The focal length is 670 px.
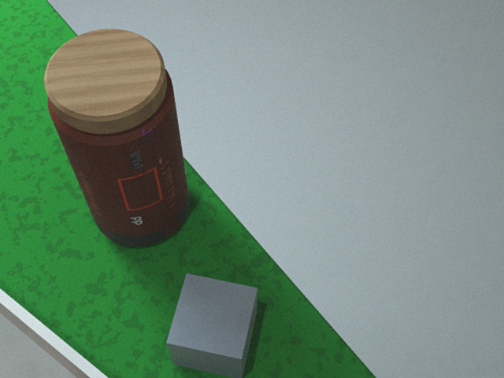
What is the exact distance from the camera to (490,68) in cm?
145.0

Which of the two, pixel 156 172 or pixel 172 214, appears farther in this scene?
pixel 172 214

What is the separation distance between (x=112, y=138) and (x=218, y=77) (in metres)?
1.10

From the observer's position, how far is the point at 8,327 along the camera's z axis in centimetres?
43.3

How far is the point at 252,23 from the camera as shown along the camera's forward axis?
1511 mm

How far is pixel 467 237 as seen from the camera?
4.075 feet

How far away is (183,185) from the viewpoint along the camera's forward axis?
44.2cm

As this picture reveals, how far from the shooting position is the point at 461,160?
1329mm

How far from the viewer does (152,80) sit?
0.35 metres

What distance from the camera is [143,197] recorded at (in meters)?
0.41

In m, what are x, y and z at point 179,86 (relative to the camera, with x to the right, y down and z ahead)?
(-0.153, -0.218, 1.418)

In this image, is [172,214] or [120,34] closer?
[120,34]

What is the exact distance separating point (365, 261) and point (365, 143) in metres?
0.26

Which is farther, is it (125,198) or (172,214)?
(172,214)

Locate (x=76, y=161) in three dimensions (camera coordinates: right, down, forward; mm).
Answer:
(-100, -15, 381)

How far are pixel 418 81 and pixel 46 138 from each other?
1.07 meters

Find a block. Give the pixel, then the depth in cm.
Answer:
[213, 326], 39.2 cm

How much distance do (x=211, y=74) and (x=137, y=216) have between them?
104.4 centimetres
